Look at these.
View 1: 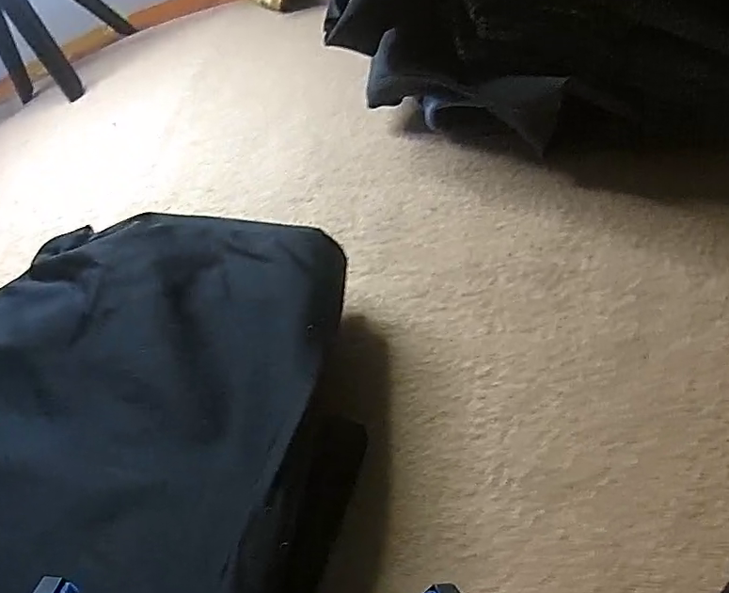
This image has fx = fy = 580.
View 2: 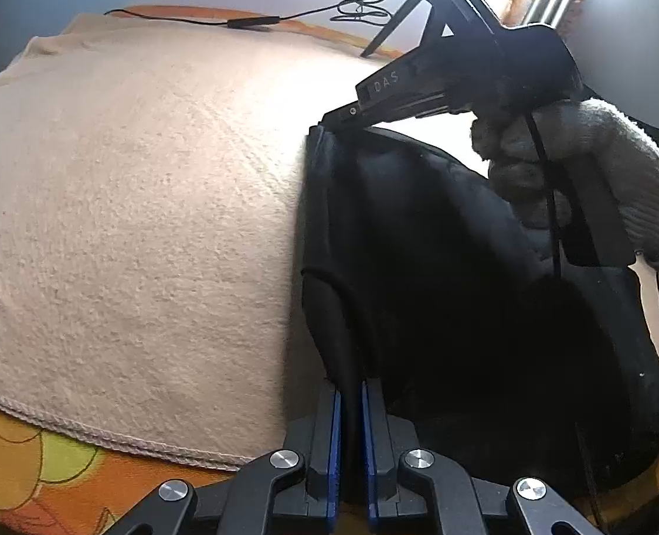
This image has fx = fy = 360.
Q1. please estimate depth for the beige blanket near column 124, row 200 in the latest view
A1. 17.3cm

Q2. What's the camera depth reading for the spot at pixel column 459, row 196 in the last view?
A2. 21.7cm

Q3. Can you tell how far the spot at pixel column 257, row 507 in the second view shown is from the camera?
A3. 6.0cm

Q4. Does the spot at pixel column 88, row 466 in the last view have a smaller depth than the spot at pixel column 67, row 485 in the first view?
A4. yes

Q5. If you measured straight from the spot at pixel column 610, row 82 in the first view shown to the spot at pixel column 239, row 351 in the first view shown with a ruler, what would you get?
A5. 14.7cm

